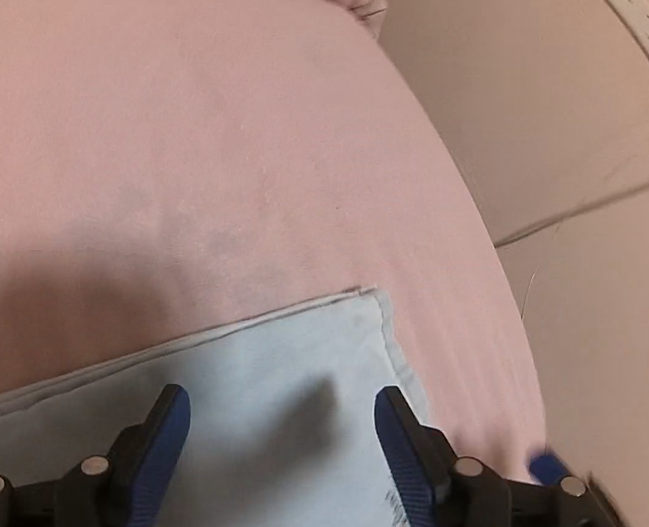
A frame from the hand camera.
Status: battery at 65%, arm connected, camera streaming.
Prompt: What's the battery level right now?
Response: 65%

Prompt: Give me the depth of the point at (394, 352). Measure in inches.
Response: approx. 7.9 inches

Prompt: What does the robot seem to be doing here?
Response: It seems to be reaching for a piece of cloth, perhaps to pick it up or move it.

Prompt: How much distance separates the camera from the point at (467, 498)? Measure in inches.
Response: approx. 2.6 inches

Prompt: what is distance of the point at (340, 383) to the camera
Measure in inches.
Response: approx. 6.6 inches

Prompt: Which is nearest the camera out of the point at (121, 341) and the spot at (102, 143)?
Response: the point at (121, 341)

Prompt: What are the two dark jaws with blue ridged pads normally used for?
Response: Gripping and picking things up

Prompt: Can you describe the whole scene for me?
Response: A pale bluish-grey piece of fabric with a stitched edge lies on a large, rounded pink surface that looks padded. Two black gripper jaws with blue ridged pads reach in from the bottom. A plain beige surface with a dark line across it fills the right side.

